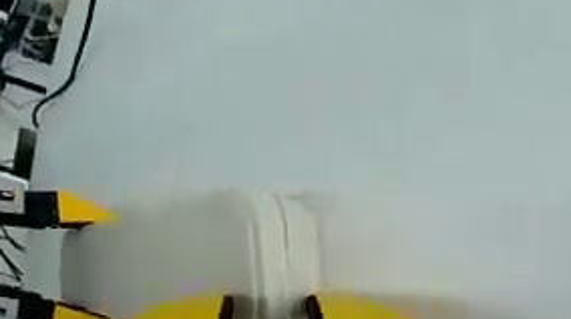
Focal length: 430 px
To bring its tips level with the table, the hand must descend 1.8 cm.
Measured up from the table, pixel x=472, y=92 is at 0.0 cm.
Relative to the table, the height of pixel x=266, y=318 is 2.8 cm.
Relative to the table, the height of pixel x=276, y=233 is 2.5 cm.
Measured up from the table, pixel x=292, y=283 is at 2.1 cm.
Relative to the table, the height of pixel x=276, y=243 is 2.5 cm.
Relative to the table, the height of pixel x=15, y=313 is 7.6 cm.
